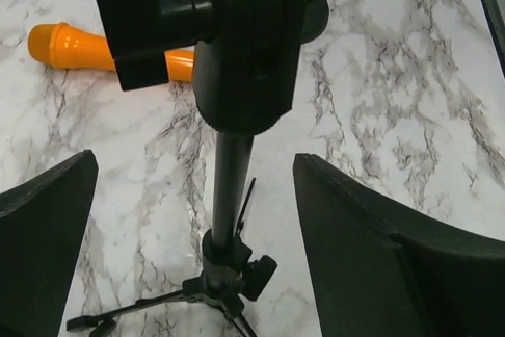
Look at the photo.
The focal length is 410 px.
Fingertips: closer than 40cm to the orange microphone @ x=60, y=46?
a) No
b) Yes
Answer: b
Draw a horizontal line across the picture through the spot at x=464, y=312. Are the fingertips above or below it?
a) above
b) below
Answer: a
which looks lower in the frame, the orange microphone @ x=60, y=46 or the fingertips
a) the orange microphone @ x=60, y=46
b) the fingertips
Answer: b
